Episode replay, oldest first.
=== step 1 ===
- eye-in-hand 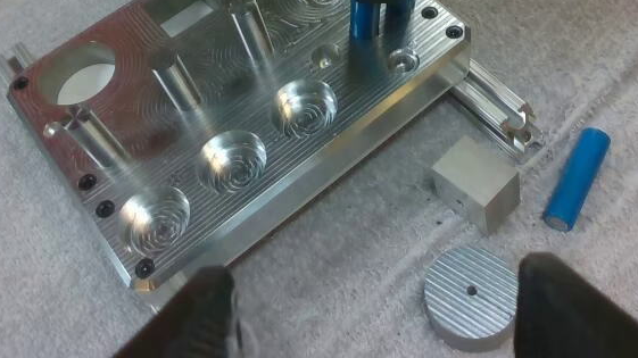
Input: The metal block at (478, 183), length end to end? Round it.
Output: about 5 cm
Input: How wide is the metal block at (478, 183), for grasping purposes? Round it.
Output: about 3 cm
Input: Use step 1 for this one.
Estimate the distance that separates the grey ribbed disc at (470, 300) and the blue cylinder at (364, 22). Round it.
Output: about 17 cm
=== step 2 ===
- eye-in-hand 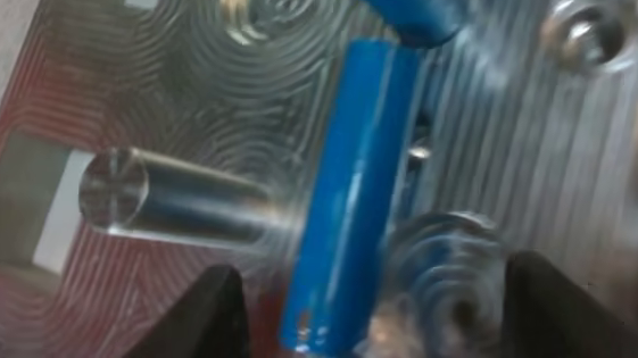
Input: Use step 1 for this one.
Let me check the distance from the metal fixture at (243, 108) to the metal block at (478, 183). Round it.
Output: about 14 cm
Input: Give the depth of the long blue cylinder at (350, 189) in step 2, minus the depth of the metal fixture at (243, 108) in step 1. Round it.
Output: -27 cm
